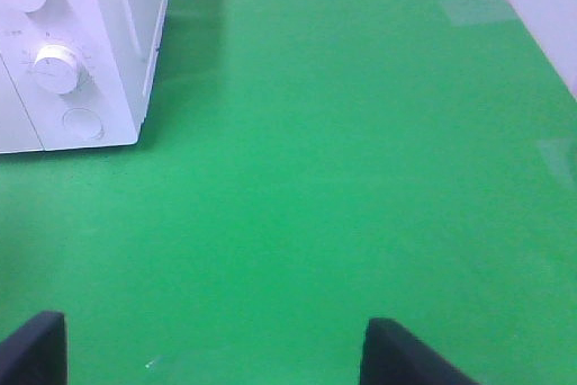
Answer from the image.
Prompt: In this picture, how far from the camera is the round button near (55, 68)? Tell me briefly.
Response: Approximately 45.0 cm.

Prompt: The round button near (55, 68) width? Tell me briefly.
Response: About 3.7 cm.

